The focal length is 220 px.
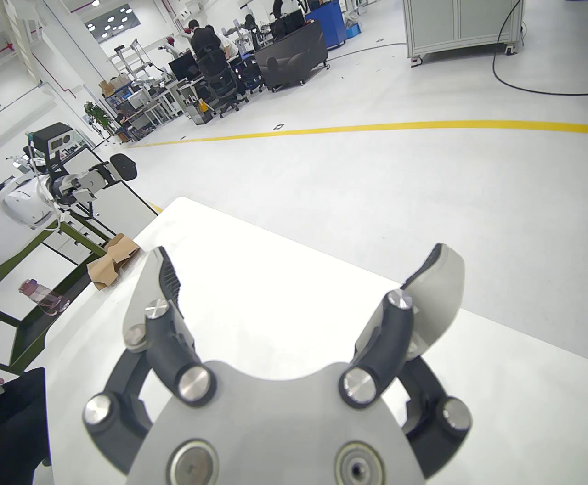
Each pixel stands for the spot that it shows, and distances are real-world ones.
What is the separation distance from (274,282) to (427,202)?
1045 mm

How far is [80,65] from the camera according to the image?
4163mm

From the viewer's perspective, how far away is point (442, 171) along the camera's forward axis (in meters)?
1.173

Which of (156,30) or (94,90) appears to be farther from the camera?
(156,30)

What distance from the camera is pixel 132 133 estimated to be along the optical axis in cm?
428.8

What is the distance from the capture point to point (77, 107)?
15.834 ft

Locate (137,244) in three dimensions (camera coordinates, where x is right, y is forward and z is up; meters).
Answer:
(-0.438, 0.626, -0.039)

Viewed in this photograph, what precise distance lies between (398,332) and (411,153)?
5.220ft

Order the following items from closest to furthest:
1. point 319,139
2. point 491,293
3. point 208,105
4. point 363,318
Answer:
point 363,318, point 491,293, point 319,139, point 208,105

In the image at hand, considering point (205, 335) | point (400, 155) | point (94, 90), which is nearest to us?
point (205, 335)

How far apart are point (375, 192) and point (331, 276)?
105.6cm

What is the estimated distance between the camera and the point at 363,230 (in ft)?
3.651

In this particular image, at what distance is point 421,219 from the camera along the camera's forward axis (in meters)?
1.034

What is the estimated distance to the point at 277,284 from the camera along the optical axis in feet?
1.227

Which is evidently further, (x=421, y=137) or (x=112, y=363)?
(x=421, y=137)

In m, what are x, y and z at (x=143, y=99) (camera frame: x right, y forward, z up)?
(-2.672, 3.883, 2.450)

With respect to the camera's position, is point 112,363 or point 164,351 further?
point 112,363

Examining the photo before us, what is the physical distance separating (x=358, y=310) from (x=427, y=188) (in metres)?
1.125

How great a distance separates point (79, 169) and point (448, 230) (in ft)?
7.034

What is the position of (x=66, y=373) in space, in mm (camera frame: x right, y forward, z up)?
(-501, 444, -324)

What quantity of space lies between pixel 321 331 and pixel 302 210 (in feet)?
3.684

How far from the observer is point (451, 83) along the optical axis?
5.564 feet

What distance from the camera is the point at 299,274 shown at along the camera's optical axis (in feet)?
1.206
